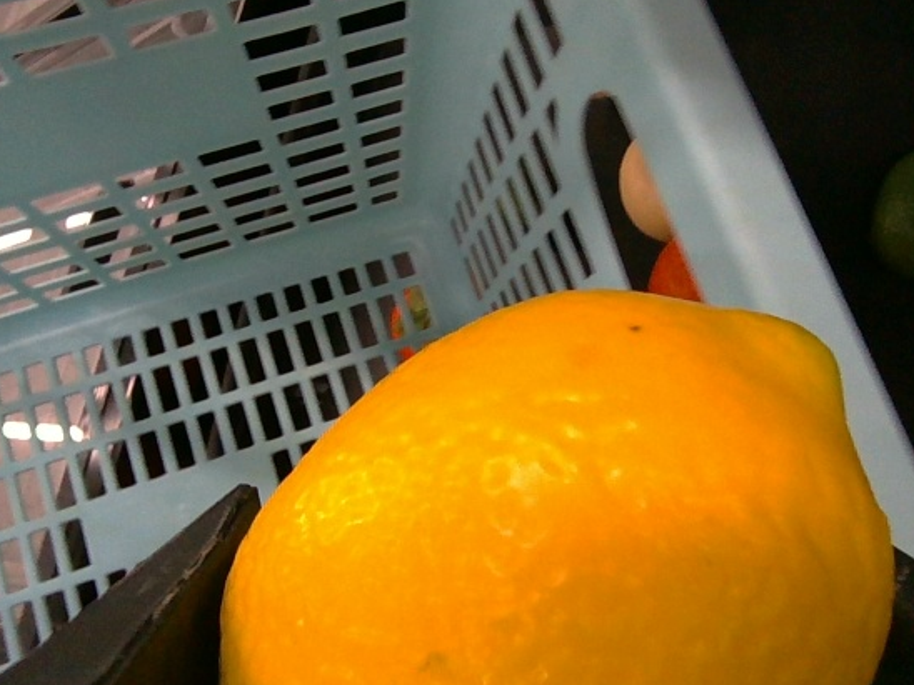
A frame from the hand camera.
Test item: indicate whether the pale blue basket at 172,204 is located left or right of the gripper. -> Left
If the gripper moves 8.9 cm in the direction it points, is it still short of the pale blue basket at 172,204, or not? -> Yes
